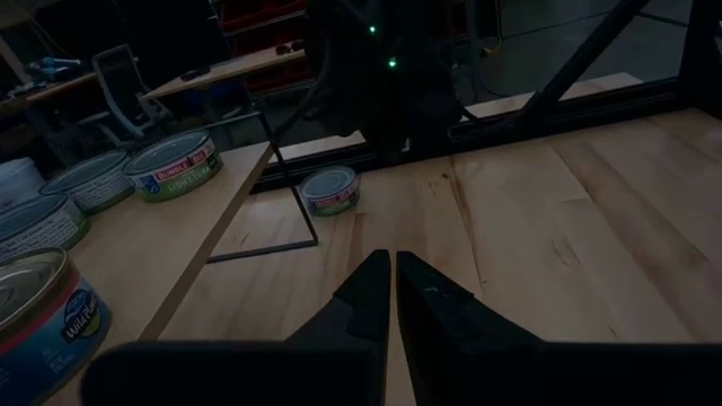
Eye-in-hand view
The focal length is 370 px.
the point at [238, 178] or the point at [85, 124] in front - The point at [238, 178].
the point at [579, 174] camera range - 0.45 metres.
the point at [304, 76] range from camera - 3.22 metres.
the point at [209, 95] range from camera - 3.10 metres.
